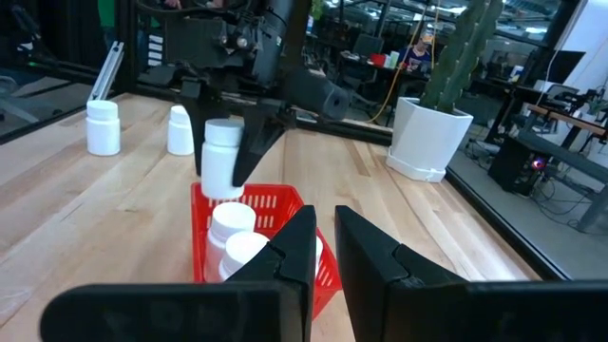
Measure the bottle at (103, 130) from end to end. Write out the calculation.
True size ≈ 7.7 cm
Edges: (103, 101), (103, 155)
Size in pixels = 155 − 101 = 54 px
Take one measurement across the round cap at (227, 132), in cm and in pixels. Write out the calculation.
True size ≈ 3.2 cm
Edges: (205, 131), (241, 133)
Size in pixels = √((241 − 205)² + (133 − 131)²) = 36 px
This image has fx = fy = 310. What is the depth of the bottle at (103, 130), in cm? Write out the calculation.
Depth = focal length × true size ÷ size in pixels = 310 × 7.7 ÷ 54 = 44.2 cm
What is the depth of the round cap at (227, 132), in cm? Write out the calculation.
Depth = focal length × true size ÷ size in pixels = 310 × 3.2 ÷ 36 = 27.6 cm
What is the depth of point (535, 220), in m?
2.542
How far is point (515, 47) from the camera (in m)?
3.518
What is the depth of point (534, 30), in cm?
349.4
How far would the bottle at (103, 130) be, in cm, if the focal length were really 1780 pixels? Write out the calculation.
Depth = focal length × true size ÷ size in pixels = 1780 × 7.7 ÷ 54 = 253.8 cm
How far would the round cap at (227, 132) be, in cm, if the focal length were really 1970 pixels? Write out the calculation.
Depth = focal length × true size ÷ size in pixels = 1970 × 3.2 ÷ 36 = 175.1 cm
